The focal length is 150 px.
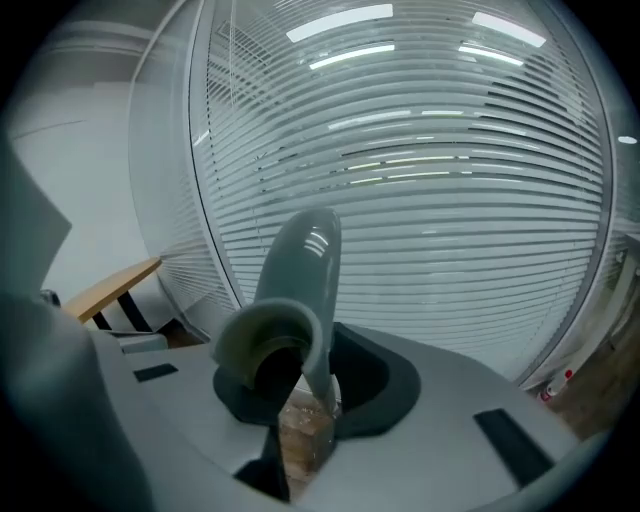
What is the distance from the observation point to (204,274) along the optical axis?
0.48m

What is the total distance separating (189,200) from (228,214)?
0.19 m

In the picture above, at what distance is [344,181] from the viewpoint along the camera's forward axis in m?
0.22

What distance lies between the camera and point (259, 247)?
0.33 meters

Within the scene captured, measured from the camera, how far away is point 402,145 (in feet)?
0.57

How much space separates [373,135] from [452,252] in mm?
219

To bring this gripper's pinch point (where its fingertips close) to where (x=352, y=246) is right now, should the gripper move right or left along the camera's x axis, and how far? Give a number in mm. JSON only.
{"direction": "right", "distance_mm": 60}

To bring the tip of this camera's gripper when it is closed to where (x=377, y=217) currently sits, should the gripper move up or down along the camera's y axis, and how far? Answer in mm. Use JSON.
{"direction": "up", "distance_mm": 110}

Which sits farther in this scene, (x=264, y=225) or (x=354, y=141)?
(x=264, y=225)

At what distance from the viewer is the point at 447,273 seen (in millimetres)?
213

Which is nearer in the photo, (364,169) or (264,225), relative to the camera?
(364,169)

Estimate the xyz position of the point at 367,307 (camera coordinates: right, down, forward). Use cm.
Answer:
(9.3, 11.0, 29.2)

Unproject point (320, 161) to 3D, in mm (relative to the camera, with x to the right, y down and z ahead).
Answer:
(-3, -150, 223)

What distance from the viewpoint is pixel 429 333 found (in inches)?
10.26

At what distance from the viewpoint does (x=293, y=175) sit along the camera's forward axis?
0.25 m

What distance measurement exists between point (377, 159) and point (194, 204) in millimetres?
485

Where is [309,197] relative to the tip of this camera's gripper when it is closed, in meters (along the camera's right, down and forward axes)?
(-0.015, -0.151, 0.146)

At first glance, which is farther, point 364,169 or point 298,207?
point 298,207

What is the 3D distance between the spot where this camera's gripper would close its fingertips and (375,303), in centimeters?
21.4

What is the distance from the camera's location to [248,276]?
385mm

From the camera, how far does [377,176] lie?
20.4cm

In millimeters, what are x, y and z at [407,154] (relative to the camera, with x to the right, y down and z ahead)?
(122, -142, 177)

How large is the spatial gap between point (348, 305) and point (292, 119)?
372mm

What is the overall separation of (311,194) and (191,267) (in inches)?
23.56

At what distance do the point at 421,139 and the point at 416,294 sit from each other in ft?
0.83
